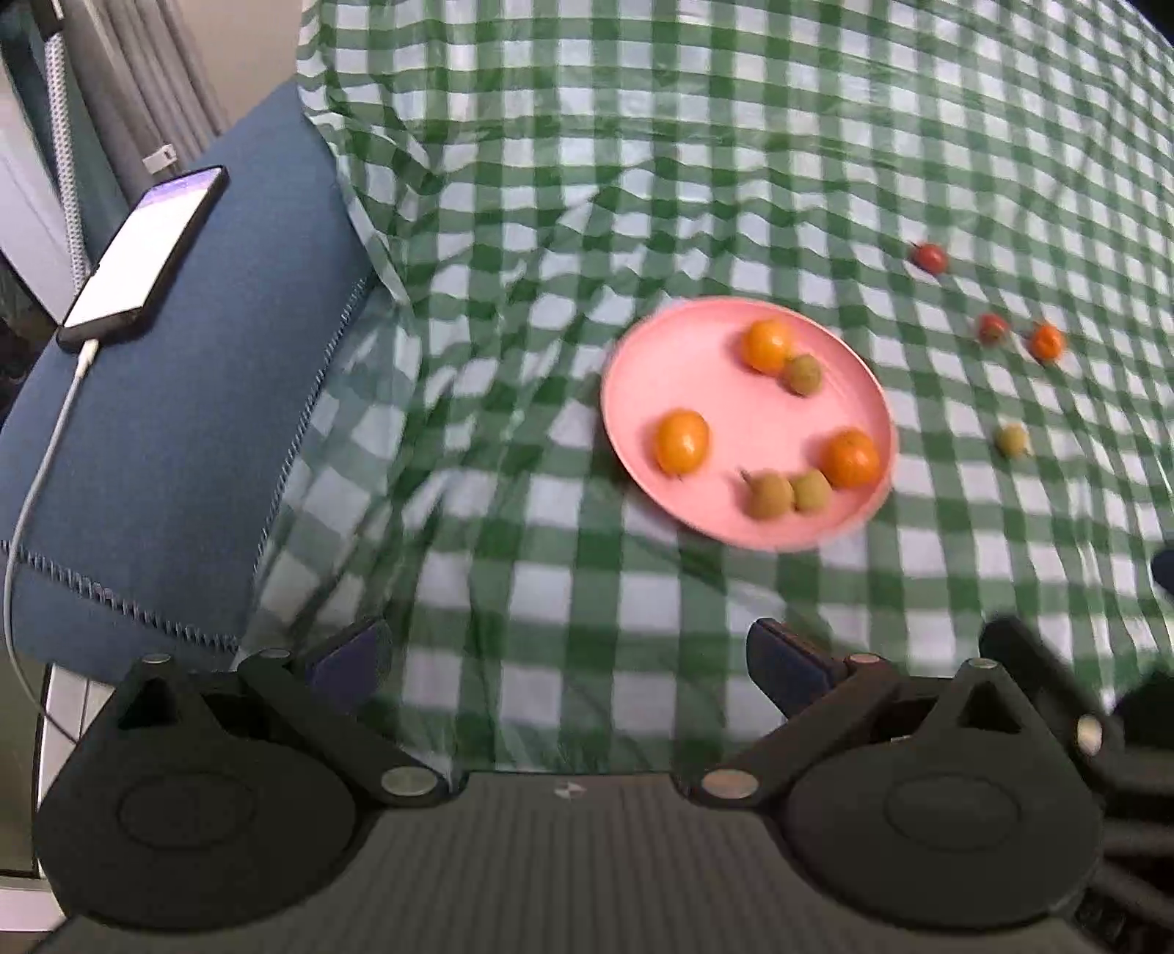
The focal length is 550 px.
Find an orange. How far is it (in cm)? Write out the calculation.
Pixel: (682, 432)
Endpoints: (681, 409), (681, 475)
Span in pixels = 475 - 409 = 66 px
True span ≈ 3.9 cm
Distance = focal length · true span / span in pixels = 550 · 3.9 / 66 = 32.5 cm
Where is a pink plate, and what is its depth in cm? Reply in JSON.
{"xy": [679, 359], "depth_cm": 37.1}
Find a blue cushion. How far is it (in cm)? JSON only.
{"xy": [152, 514], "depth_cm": 20.1}
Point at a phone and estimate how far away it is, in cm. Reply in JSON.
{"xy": [132, 303], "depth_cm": 20.8}
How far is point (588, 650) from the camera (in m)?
0.29
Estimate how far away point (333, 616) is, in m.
0.28
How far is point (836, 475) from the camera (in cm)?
31.2
